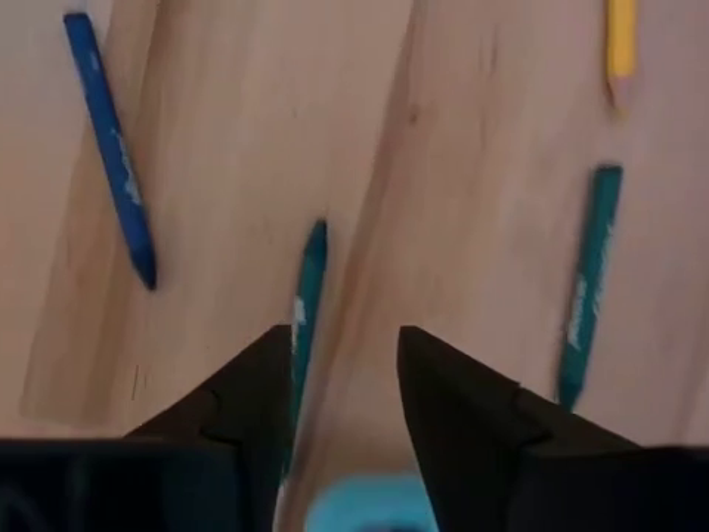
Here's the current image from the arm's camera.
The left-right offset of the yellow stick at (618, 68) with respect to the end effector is 3.7 in to the right.
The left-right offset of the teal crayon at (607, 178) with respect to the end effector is 3.7 in to the right.
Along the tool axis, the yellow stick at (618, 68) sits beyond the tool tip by 3.1 in.
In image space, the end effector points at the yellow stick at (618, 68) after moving up.
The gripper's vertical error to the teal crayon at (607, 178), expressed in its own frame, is 1.2 in up.
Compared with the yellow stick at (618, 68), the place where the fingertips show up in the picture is lower.
